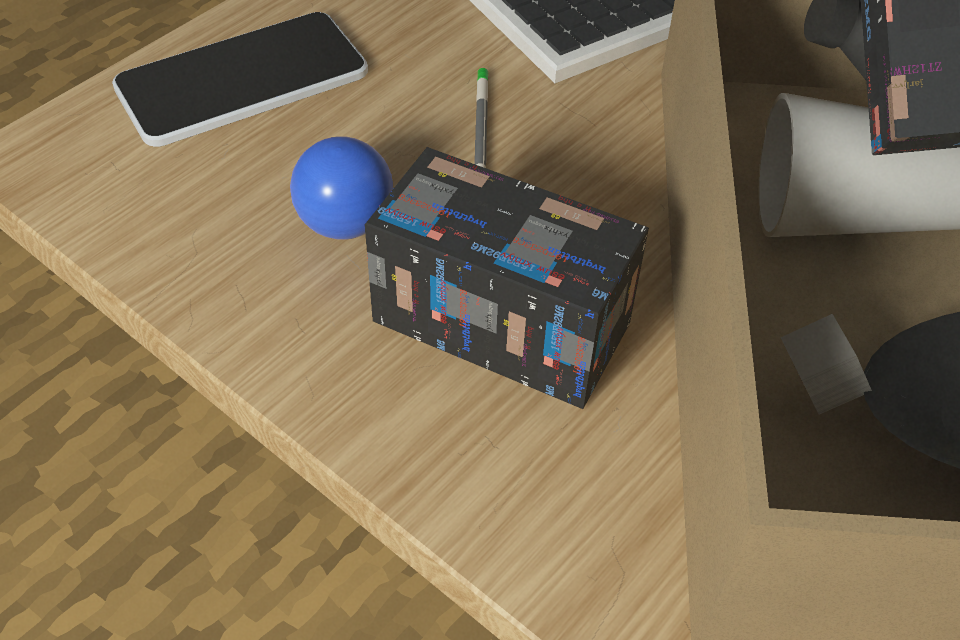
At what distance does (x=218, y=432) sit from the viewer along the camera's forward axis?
1581 millimetres

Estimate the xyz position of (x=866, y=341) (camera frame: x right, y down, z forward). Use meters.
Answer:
(0.205, 0.011, 0.592)

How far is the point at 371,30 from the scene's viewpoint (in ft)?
2.487

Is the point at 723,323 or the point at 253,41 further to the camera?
the point at 253,41

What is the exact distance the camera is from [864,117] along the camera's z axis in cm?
59.2

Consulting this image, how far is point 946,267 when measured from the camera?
627mm

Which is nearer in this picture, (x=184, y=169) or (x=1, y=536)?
(x=184, y=169)

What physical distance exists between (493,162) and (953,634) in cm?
36.8

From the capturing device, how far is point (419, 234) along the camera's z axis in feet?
1.752

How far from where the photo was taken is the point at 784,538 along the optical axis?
0.395 meters

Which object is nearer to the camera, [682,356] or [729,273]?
[729,273]

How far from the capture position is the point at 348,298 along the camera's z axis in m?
0.607

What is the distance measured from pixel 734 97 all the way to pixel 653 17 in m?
0.082

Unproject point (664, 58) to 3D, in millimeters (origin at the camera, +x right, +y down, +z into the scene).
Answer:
(119, -169, 723)

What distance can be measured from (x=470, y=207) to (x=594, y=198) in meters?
0.136

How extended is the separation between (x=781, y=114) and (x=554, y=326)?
0.212 meters

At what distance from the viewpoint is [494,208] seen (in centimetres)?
54.6

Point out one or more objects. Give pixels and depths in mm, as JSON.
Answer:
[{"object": "pen", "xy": [481, 117], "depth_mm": 693}, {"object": "phone", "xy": [237, 78], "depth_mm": 710}]
